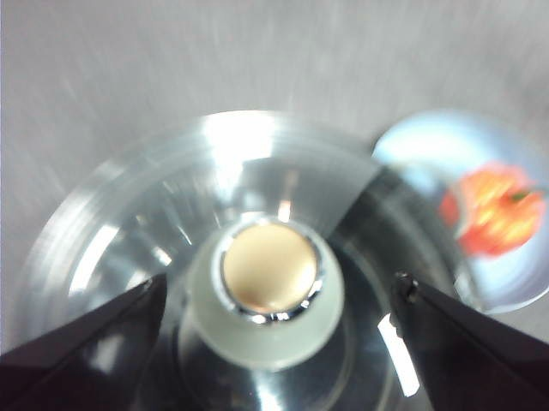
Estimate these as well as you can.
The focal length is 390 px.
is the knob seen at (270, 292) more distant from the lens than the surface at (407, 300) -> Yes
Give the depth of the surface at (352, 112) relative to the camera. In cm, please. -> I'd estimate 44.7 centimetres.
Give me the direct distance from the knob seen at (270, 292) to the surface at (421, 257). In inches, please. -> Around 5.1 inches, point to point.
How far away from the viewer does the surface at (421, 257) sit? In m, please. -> Roughly 0.245 metres.
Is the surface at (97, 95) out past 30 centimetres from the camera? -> Yes
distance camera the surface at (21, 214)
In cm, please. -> That's 36.9 centimetres.
